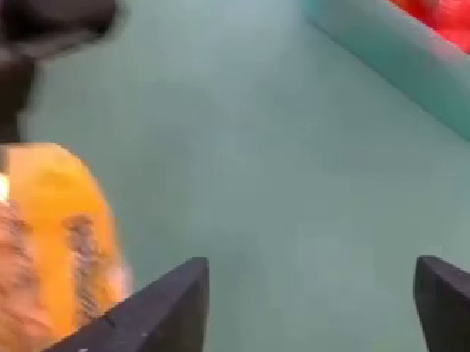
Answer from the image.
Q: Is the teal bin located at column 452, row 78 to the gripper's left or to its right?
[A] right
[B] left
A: [A]
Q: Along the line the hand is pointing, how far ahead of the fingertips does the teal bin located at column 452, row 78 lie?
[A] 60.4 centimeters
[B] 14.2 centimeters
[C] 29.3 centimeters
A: [B]
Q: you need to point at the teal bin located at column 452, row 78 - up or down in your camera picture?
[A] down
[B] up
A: [B]
